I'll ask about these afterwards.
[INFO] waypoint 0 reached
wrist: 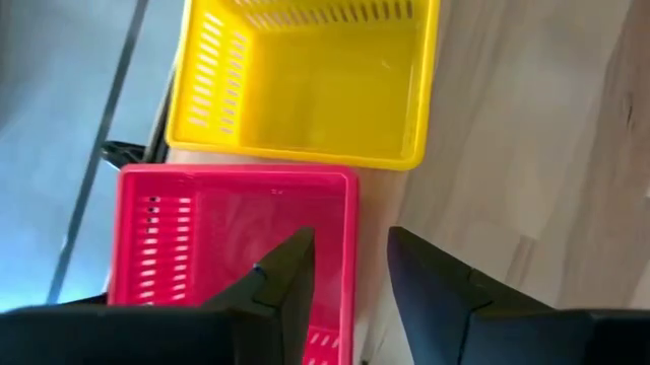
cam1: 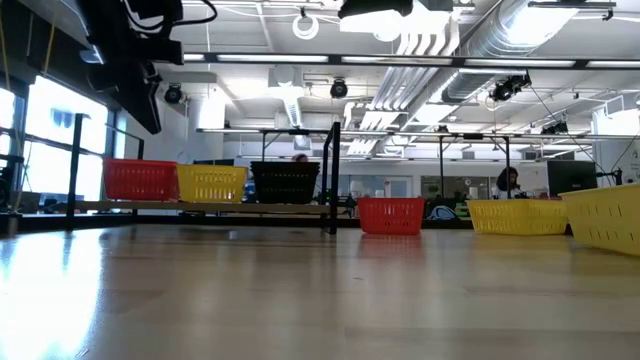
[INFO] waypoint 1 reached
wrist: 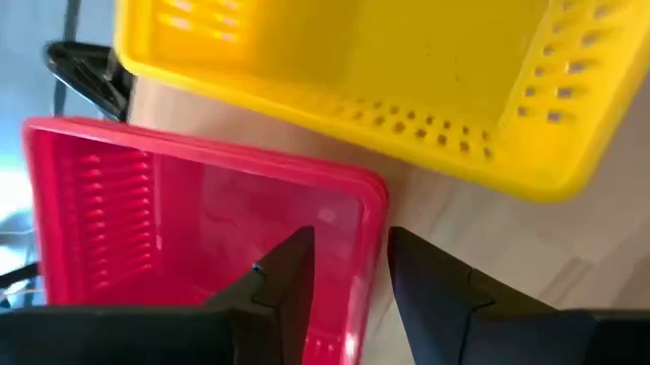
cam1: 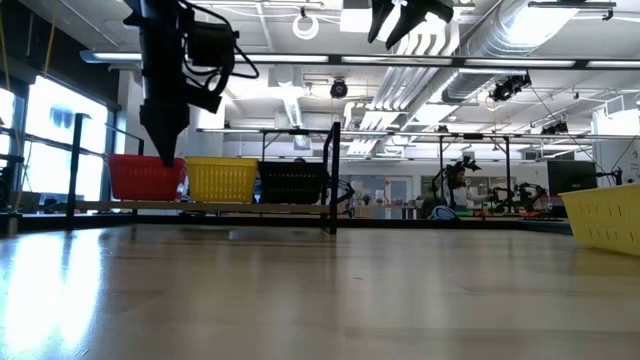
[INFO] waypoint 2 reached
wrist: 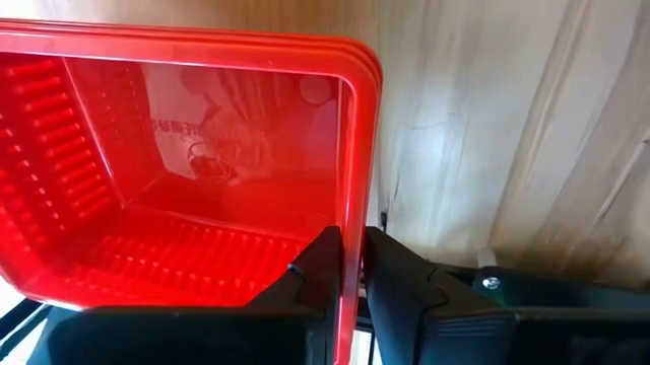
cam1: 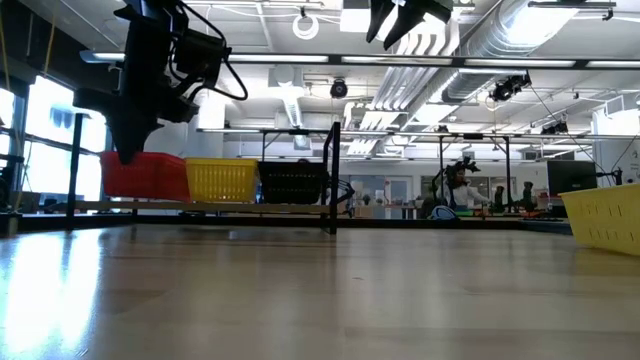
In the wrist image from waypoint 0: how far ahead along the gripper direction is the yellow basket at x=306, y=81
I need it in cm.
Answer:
Approx. 17.3 cm
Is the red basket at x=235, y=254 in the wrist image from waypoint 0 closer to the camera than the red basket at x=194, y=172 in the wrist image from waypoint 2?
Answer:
No
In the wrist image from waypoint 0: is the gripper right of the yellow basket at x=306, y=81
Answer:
Yes
